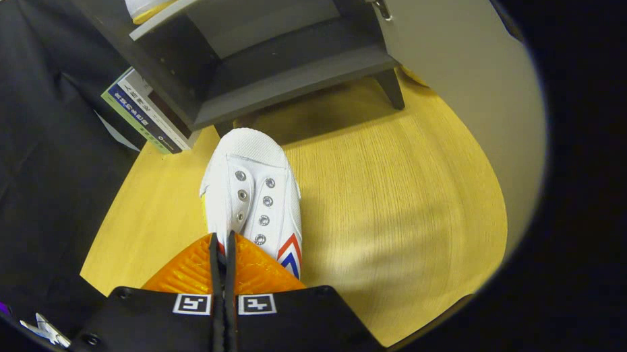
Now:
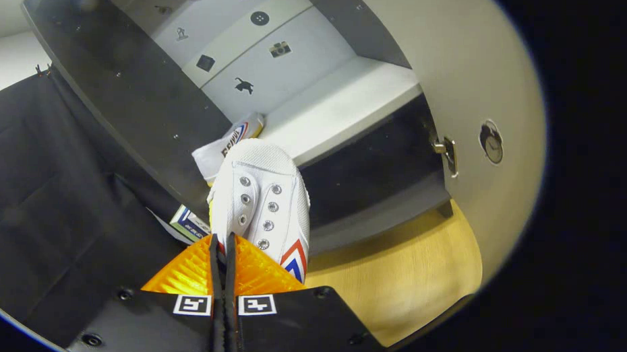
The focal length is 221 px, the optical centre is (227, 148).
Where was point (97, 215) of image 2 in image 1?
[39, 116]
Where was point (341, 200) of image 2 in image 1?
[271, 72]
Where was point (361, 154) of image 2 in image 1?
[299, 41]
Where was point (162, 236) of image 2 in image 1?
[100, 137]
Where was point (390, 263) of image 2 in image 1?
[328, 149]
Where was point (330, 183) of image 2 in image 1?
[263, 62]
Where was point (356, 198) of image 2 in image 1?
[287, 69]
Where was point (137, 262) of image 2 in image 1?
[73, 164]
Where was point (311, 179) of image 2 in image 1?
[246, 60]
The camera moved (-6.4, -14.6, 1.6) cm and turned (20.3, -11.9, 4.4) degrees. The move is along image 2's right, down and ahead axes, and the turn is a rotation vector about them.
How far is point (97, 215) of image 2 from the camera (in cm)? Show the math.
In image 1: (39, 116)
Lens distortion: too large to triangulate
Depth by eye ≈ 71.0 cm
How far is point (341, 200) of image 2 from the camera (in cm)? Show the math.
In image 1: (271, 72)
Lens distortion: too large to triangulate
Depth by eye ≈ 37.2 cm
